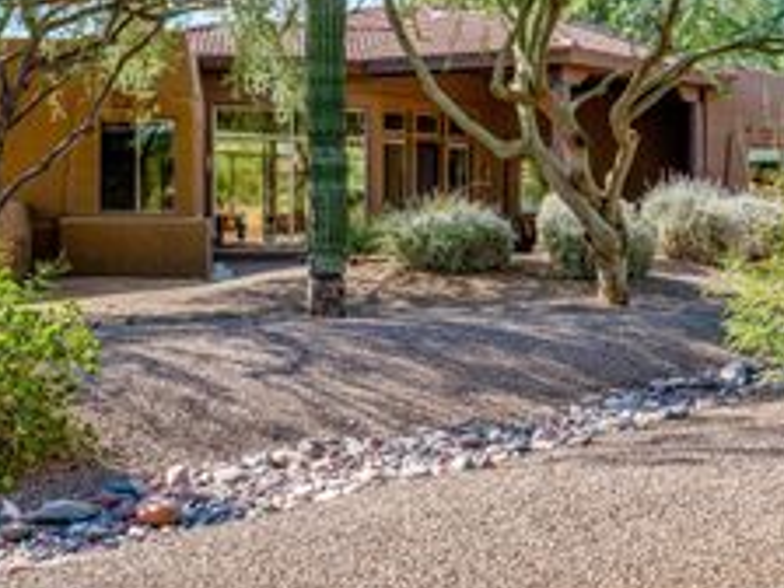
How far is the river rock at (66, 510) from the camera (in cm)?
670.7
